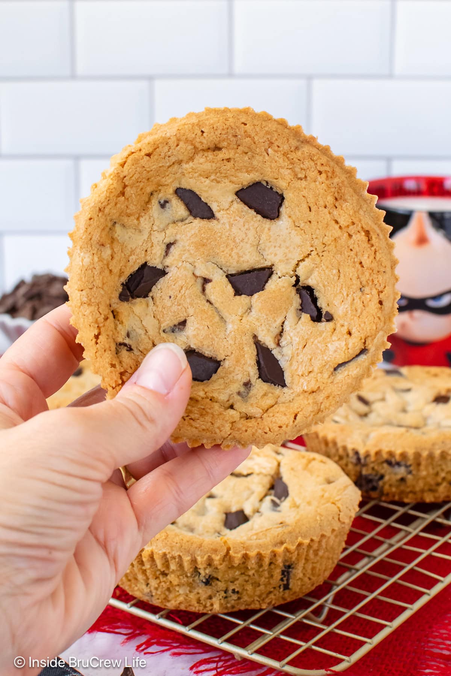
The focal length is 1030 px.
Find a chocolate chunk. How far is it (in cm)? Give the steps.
Pixel: (262, 199)
Edge pixels: (237, 190), (279, 209)
Span in pixels = sqrt((279 - 237)^2 + (209 - 190)^2) = 46 px
Real span ≈ 1.4 cm
Depth = focal length * real span / span in pixels = 1030 * 1.4 / 46 = 31.3 cm
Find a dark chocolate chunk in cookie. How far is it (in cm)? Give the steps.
Pixel: (269, 366)
Edge pixels: (255, 341), (280, 387)
Span in pixels = sqrt((280 - 255)^2 + (387 - 341)^2) = 52 px
Real span ≈ 1.7 cm
Depth = focal length * real span / span in pixels = 1030 * 1.7 / 52 = 33.7 cm
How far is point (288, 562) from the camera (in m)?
0.367
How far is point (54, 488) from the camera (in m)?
0.293
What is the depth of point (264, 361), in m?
0.329
